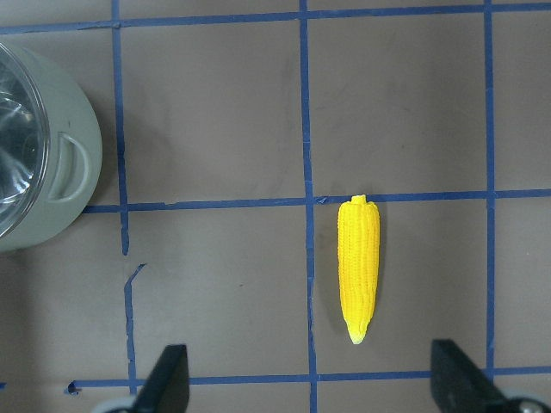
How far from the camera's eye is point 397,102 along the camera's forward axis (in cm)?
51.4

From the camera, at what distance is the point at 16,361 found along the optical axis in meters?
0.540

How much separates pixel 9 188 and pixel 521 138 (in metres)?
0.637

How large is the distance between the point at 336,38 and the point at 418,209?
0.804 ft

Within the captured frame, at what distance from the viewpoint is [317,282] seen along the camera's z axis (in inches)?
20.83

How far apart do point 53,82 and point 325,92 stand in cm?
31.5

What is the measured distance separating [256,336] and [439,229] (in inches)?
11.01

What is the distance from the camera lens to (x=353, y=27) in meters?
0.509

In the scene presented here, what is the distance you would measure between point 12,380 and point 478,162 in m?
0.688

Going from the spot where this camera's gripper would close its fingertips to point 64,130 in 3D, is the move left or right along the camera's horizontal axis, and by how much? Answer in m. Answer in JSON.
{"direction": "left", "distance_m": 0.232}

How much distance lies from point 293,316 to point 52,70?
1.344ft

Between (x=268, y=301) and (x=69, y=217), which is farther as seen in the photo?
(x=268, y=301)

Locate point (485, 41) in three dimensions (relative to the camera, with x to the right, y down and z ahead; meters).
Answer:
(0.267, -0.212, 0.508)

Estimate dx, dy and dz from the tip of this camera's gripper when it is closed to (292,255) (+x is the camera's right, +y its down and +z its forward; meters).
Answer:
(0.008, 0.005, 0.367)

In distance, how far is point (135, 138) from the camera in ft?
1.708

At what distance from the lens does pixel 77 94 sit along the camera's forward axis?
472 millimetres

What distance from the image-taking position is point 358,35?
0.509m

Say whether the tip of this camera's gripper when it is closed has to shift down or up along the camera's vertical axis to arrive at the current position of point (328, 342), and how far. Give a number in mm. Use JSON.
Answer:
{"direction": "down", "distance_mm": 121}

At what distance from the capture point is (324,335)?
0.533 m

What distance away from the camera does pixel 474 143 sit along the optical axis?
0.515 metres

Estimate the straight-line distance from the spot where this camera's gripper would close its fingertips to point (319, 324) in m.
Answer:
0.387

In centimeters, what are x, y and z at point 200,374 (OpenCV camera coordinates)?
(-10.3, 22.5, 53.8)

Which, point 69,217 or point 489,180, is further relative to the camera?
point 489,180

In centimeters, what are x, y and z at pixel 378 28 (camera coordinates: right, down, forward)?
(12.9, -22.8, 50.8)
